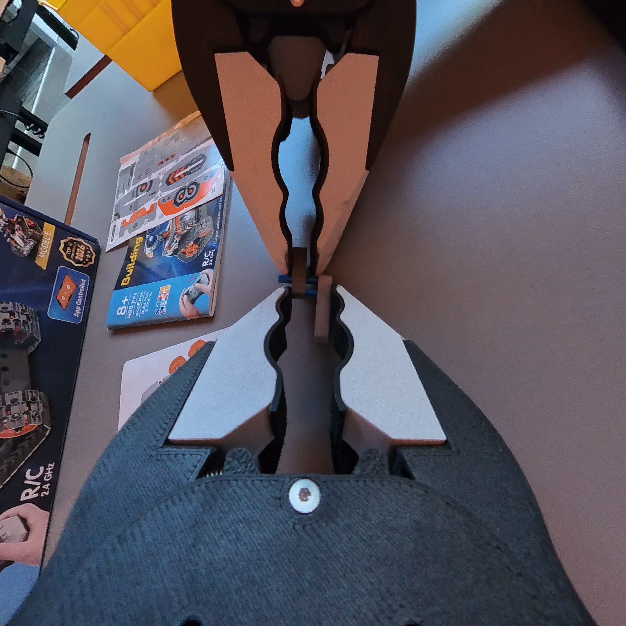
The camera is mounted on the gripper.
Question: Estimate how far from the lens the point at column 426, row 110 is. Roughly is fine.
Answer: Looks like 0.16 meters.

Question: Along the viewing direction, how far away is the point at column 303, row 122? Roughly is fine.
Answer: 0.21 meters from the camera.

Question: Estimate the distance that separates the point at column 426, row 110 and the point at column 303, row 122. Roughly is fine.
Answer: Looks like 0.09 meters.

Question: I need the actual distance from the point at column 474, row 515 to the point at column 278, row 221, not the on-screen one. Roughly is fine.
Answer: Best guess: 0.13 meters.

